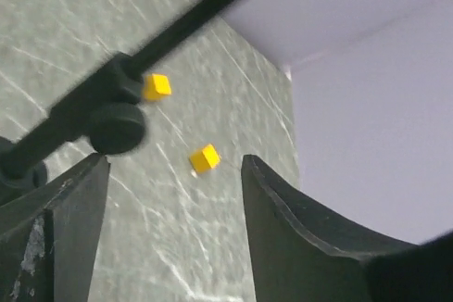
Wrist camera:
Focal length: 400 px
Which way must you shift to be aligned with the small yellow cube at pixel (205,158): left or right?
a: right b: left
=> a
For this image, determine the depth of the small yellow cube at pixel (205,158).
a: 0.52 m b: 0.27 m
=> a
